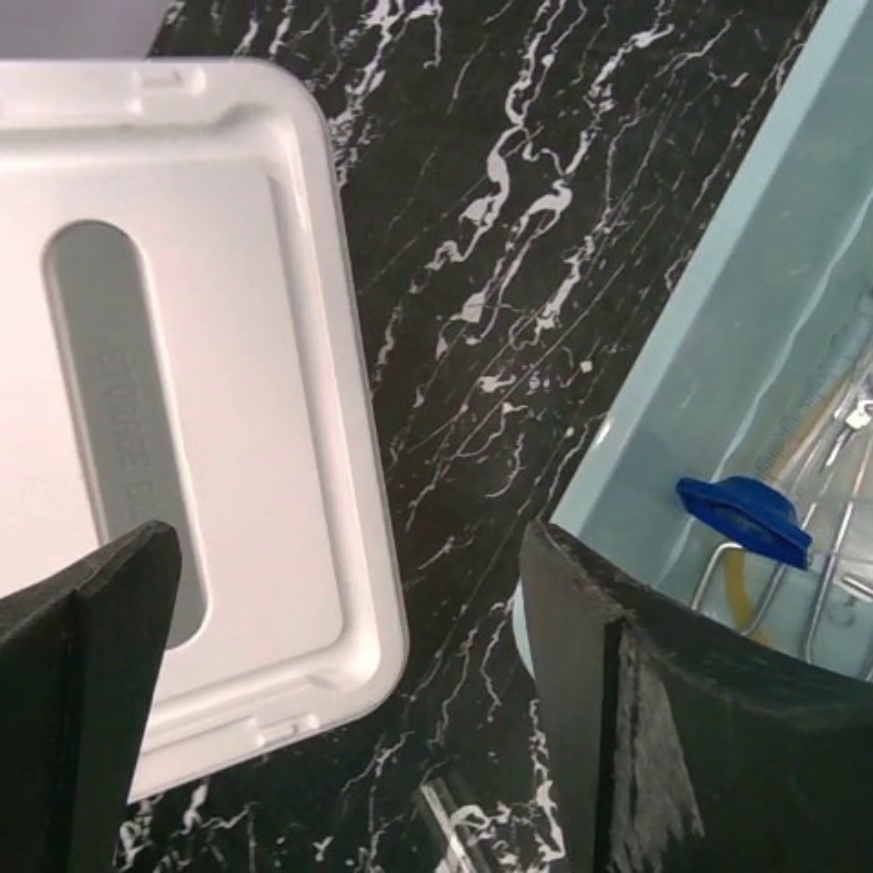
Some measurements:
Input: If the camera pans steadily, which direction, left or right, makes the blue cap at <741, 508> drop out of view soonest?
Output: Left.
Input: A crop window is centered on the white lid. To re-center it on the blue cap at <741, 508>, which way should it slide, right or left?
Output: Right.
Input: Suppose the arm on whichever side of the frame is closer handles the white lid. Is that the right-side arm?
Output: No.
